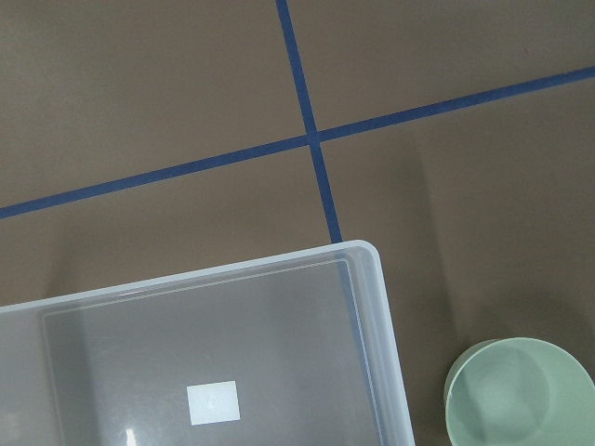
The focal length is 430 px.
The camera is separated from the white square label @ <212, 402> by 0.389 m.
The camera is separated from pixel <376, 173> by 0.391 m.
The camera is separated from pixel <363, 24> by 0.397 m.
